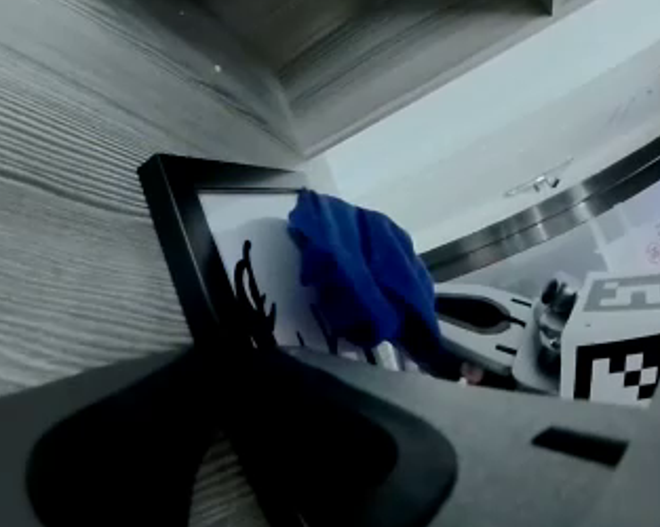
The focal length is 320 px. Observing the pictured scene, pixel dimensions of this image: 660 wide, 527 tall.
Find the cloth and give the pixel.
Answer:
[357, 262]

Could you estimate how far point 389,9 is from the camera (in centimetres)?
28.9

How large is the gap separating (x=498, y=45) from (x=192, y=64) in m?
0.27

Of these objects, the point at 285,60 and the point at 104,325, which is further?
the point at 285,60

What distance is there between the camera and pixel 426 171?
2.614ft

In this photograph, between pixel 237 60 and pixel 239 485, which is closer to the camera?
pixel 239 485

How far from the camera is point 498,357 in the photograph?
0.602 feet

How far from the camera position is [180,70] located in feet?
0.50

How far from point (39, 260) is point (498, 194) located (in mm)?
1365

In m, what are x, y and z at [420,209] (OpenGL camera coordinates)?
(0.292, 0.164, -1.032)

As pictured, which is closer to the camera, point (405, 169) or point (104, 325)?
point (104, 325)

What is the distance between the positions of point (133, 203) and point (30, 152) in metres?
0.04

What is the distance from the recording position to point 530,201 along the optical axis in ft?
4.93

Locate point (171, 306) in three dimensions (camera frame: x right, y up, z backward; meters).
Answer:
(-0.055, -0.017, -0.105)

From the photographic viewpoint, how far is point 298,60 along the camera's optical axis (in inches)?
12.97

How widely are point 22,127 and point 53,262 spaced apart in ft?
0.15

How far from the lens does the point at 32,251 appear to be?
0.06 m

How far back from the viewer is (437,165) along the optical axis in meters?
0.79
